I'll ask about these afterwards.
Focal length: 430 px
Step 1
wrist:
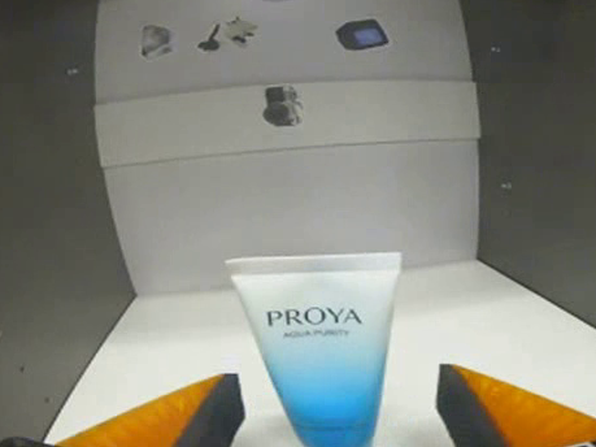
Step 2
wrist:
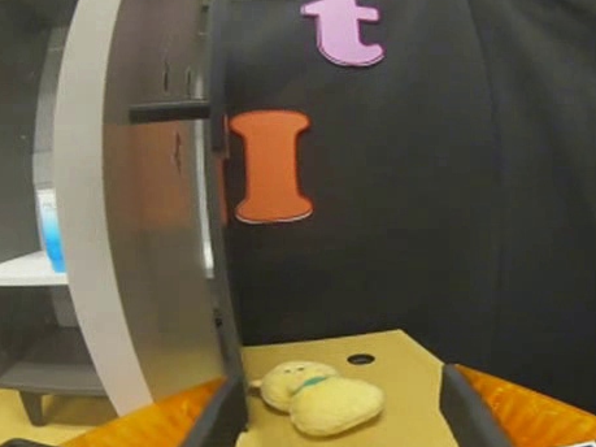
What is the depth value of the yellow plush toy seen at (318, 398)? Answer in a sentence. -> The yellow plush toy seen at (318, 398) sits 0.555 m from the camera.
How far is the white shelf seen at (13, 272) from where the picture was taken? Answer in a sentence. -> The range from the camera to the white shelf seen at (13, 272) is 0.541 m.
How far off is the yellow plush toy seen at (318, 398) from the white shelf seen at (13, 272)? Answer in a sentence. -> Between the white shelf seen at (13, 272) and the yellow plush toy seen at (318, 398), the distance is 0.505 m.
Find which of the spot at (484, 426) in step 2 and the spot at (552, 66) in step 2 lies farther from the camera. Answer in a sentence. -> Comparing the spot at (484, 426) in step 2 with the spot at (552, 66) in step 2, the object at greater depth is the spot at (552, 66) in step 2.
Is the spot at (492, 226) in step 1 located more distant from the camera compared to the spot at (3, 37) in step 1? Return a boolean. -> True
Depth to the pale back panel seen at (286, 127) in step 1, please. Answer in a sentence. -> The pale back panel seen at (286, 127) in step 1 has a depth from the camera of 0.403 m.
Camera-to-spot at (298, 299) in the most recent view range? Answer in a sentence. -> The spot at (298, 299) in the most recent view sits 1.046 m from the camera.
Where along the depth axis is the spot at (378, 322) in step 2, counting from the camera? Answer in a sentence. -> The camera sees the spot at (378, 322) in step 2 at a depth of 1.064 m.
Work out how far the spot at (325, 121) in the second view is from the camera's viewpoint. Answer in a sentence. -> Relative to the camera, the spot at (325, 121) in the second view sits at a depth of 1.015 m.
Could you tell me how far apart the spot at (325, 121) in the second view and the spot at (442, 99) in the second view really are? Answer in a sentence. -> The estimated distance from the spot at (442, 99) in the second view to the spot at (325, 121) in the second view is 0.319 m.
